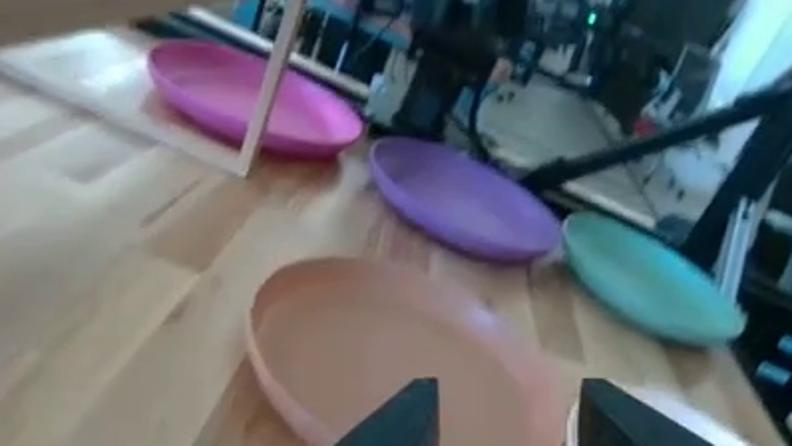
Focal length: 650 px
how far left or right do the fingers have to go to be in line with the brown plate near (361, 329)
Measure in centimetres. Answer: Left: 7.2 centimetres
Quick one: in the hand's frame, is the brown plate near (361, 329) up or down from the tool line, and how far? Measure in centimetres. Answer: Down: 9.9 centimetres
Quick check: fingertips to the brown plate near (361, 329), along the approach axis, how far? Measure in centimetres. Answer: 26.8 centimetres
